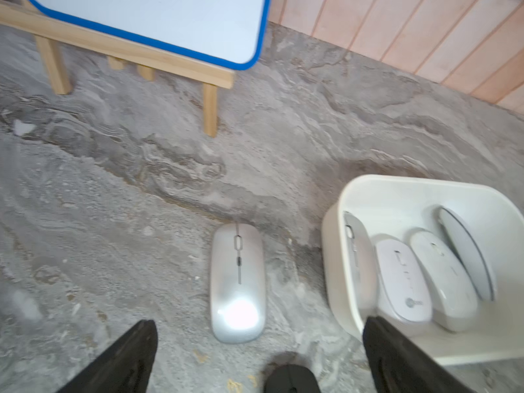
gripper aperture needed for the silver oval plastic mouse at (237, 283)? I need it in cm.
5.3
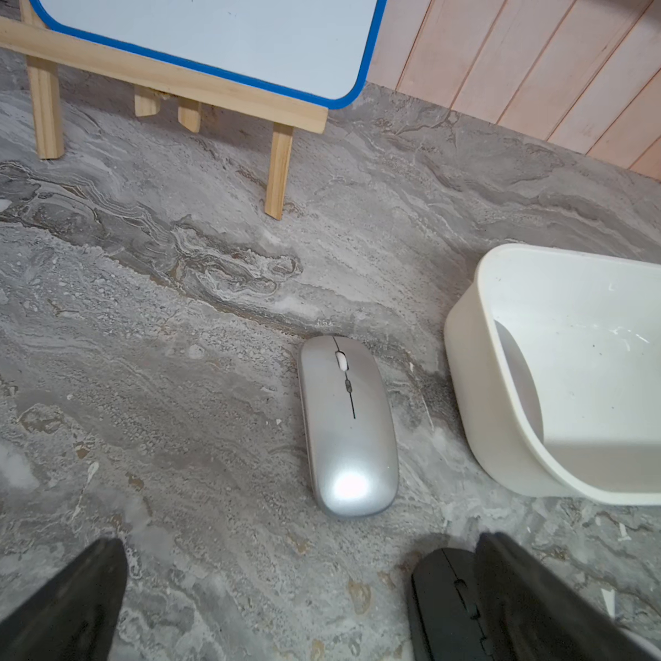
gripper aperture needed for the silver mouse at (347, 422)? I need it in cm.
5.5
